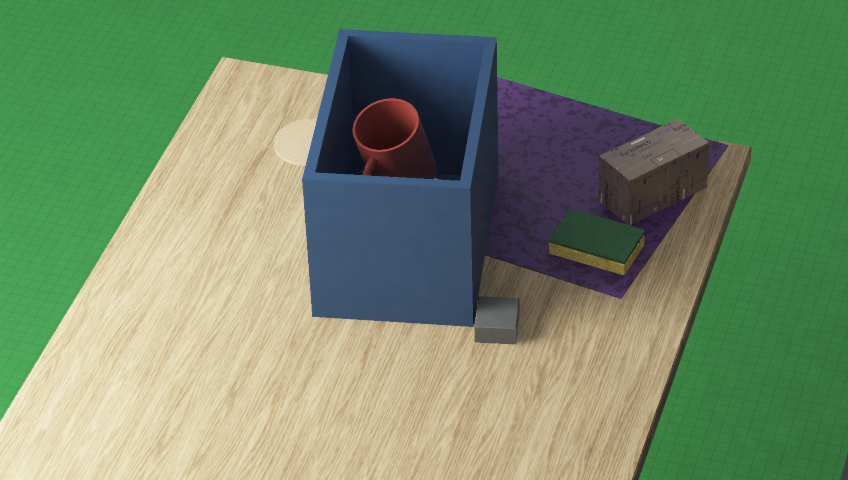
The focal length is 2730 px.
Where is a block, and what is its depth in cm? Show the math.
Pixel: (497, 320)
Opposite edges: (475, 319), (518, 321)
Apparent size = √((518 − 475)² + (321 − 319)²) = 43 px
Real size ≈ 5.2 cm
Distance from the camera = focal length × real size ÷ apparent size = 2730 × 5.2 ÷ 43 = 330.1 cm
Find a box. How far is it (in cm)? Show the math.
Pixel: (653, 171)
Opposite edges: (598, 198), (708, 144)
Apparent size = √((708 − 598)² + (198 − 144)²) = 123 px
Real size ≈ 15.6 cm
Distance from the camera = focal length × real size ÷ apparent size = 2730 × 15.6 ÷ 123 = 346.2 cm
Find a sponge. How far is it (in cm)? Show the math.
Pixel: (596, 241)
Opposite edges: (555, 229), (638, 253)
Apparent size = √((638 − 555)² + (253 − 229)²) = 86 px
Real size ≈ 11.0 cm
Distance from the camera = focal length × real size ÷ apparent size = 2730 × 11.0 ÷ 86 = 349.2 cm
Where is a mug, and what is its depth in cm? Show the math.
Pixel: (393, 141)
Opposite edges: (382, 100), (401, 176)
Apparent size = √((401 − 382)² + (176 − 100)²) = 78 px
Real size ≈ 9.9 cm
Distance from the camera = focal length × real size ÷ apparent size = 2730 × 9.9 ÷ 78 = 346.5 cm
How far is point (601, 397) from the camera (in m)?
3.254
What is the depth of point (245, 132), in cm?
366.0
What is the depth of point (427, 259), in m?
3.290
